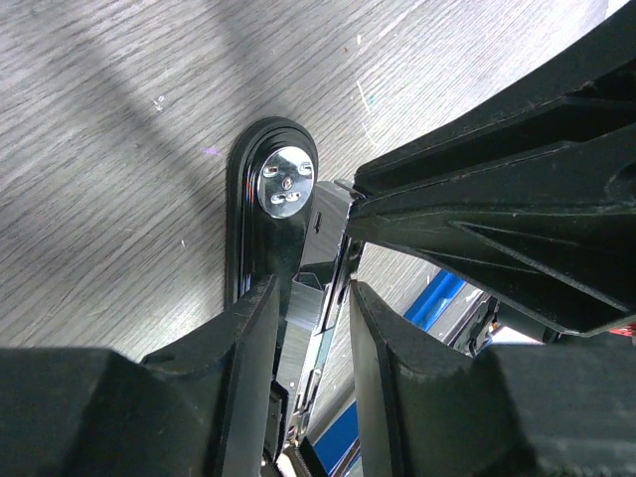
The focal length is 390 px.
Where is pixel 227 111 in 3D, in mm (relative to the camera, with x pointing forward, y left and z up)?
(135, 32, 45)

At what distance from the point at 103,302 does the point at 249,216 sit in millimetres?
58

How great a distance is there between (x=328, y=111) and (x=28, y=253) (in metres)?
0.121

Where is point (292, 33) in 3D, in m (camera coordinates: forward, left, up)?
(0.143, 0.009, 0.076)

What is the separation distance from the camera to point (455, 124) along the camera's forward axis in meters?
0.108

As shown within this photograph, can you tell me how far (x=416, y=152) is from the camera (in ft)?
0.377

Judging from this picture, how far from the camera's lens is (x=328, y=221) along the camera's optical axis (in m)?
0.132

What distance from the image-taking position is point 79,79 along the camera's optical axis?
0.333 ft

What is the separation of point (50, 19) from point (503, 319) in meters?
0.436

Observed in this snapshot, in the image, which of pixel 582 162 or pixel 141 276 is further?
pixel 141 276

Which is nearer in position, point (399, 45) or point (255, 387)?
point (255, 387)

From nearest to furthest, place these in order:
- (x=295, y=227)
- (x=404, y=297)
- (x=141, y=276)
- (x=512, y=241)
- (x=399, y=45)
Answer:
(x=512, y=241) < (x=141, y=276) < (x=295, y=227) < (x=399, y=45) < (x=404, y=297)

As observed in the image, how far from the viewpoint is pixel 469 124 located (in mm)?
104

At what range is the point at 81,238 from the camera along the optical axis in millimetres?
115

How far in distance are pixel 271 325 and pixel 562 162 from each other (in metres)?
0.091

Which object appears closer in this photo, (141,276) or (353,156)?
(141,276)

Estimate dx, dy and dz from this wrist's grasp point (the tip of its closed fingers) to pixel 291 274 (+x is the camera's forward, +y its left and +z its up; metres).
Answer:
(0.013, 0.009, 0.003)

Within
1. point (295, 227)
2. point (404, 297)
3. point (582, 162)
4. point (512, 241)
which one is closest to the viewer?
point (582, 162)

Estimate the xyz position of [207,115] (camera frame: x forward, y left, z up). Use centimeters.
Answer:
(13.1, 3.7, 4.2)

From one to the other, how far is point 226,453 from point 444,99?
8.84 inches

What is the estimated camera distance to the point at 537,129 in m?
0.095

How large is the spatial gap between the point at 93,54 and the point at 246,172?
0.057 meters

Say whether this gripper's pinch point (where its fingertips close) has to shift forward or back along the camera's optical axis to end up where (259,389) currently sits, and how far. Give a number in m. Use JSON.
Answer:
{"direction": "back", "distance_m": 0.047}

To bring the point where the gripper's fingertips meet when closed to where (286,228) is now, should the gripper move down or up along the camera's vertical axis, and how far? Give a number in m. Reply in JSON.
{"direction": "up", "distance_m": 0.022}

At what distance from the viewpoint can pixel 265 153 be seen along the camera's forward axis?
0.142m

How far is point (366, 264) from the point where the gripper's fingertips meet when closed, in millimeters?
90

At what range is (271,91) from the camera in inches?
5.72
